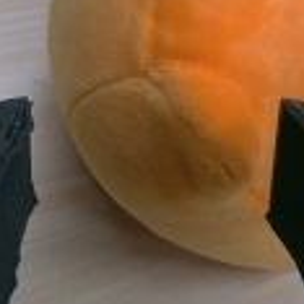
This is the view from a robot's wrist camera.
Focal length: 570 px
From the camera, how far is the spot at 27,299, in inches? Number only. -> 7.3
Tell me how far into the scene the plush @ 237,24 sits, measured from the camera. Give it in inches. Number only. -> 5.1
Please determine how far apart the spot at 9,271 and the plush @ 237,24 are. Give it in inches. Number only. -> 3.0
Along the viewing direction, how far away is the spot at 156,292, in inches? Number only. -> 7.9
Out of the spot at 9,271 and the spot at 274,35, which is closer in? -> spot at 9,271
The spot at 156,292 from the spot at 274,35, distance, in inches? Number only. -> 4.2
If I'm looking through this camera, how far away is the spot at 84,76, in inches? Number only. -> 5.6
